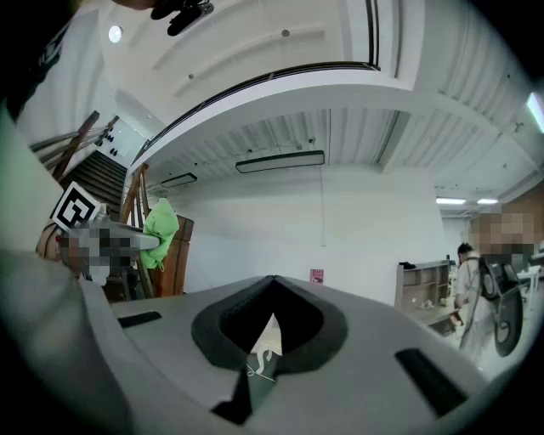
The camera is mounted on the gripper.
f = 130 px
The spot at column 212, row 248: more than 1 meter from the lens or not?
Yes.
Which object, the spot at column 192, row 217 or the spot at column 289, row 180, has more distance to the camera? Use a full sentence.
Of the pair the spot at column 192, row 217 and the spot at column 289, row 180, the one farther out is the spot at column 192, row 217.
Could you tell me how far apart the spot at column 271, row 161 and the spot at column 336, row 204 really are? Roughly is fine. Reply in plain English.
Straight-line distance, the spot at column 271, row 161 to the spot at column 336, row 204: 1.1 meters.
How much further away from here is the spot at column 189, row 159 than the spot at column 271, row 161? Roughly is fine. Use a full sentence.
The distance from the camera to the spot at column 189, row 159 minus the distance to the spot at column 271, row 161 comes out to 0.5 meters.
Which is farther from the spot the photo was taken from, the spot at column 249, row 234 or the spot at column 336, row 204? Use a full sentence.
Of the spot at column 249, row 234 and the spot at column 336, row 204, the more remote from the camera is the spot at column 249, row 234.
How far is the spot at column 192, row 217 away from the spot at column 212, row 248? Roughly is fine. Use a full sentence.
The estimated distance from the spot at column 212, row 248 to the spot at column 192, row 217 is 1.0 meters.
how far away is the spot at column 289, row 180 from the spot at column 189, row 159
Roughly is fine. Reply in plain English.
Straight-line distance, the spot at column 189, row 159 to the spot at column 289, row 180: 1.9 meters.
